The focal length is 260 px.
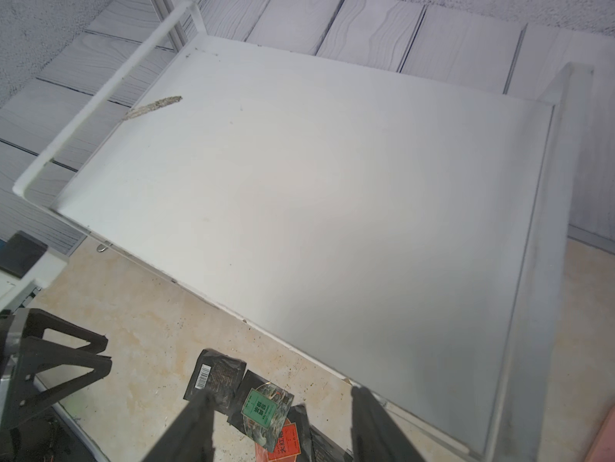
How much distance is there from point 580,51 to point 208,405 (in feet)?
1.698

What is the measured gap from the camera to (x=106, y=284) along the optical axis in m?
0.497

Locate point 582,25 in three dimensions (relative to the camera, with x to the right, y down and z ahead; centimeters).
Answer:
(31.1, -21.7, 34.0)

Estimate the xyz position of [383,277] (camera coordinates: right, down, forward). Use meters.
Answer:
(0.039, 0.023, 0.140)

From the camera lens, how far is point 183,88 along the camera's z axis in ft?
0.693

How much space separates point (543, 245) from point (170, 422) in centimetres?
51.6

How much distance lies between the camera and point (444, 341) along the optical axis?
126mm

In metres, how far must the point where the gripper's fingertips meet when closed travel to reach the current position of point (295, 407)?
0.366

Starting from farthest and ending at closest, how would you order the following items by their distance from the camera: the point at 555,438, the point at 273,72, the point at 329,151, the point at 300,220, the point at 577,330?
the point at 577,330, the point at 555,438, the point at 273,72, the point at 329,151, the point at 300,220

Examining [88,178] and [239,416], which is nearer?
[88,178]

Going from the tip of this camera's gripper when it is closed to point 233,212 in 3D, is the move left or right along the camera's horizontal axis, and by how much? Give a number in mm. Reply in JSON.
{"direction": "left", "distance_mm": 39}

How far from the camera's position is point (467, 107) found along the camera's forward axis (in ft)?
0.604

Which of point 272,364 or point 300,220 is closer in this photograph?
point 300,220

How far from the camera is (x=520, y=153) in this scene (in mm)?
166

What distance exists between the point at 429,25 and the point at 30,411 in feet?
1.986

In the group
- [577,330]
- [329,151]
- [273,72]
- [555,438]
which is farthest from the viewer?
[577,330]

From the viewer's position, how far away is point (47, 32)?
43.2 centimetres

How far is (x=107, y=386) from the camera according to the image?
41.9 cm

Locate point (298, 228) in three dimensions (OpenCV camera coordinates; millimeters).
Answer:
(-6, -1, 153)

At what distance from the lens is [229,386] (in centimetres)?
41.0

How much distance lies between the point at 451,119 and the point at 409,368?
14.7 centimetres

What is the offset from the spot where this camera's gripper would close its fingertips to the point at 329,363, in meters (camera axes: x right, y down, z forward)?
(0.018, 0.004, 0.032)

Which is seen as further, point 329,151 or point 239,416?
point 239,416

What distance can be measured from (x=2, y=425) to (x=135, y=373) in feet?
0.943

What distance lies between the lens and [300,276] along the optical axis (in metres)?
0.142

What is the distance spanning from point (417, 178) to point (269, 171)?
3.59 inches

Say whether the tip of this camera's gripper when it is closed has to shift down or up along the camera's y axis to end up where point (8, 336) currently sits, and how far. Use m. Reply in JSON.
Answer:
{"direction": "down", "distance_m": 0.025}
